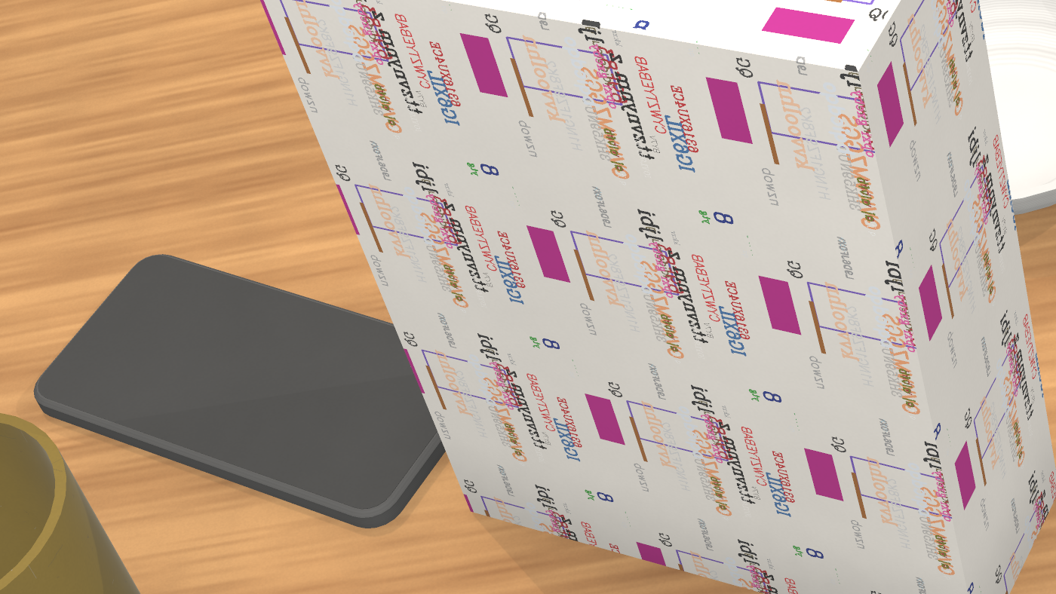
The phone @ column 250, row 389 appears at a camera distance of 32 in.
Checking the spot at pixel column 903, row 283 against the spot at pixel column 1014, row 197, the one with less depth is the spot at pixel column 903, row 283.
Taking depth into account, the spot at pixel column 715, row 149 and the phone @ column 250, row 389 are 10 in apart.
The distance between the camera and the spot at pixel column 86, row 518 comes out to 27 in.
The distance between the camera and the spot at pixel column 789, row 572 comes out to 28 in.
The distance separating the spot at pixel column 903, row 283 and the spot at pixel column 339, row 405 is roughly 10 in.
